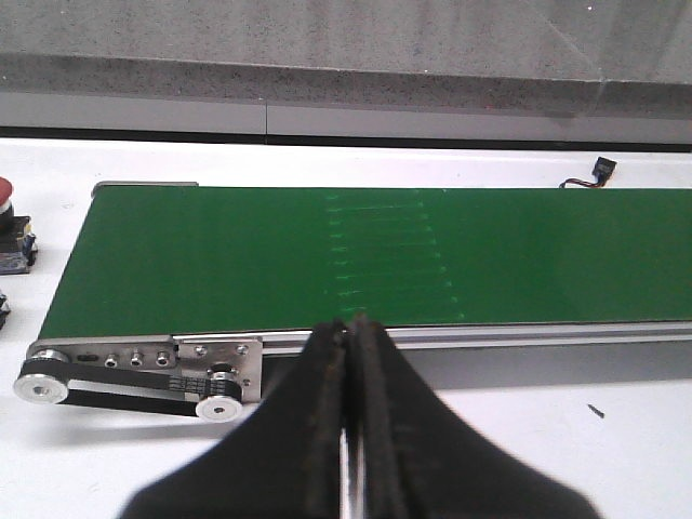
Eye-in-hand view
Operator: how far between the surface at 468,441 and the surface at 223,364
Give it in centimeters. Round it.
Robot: Somewhere around 28 cm.
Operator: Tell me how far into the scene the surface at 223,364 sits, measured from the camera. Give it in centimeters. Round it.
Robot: The surface at 223,364 sits about 33 cm away.
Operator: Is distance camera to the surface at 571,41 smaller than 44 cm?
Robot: no
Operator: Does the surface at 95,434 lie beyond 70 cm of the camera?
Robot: no
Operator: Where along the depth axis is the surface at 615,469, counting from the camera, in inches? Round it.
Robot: I'd say 14 in.
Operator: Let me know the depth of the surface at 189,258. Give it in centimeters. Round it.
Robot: Maybe 37 cm.
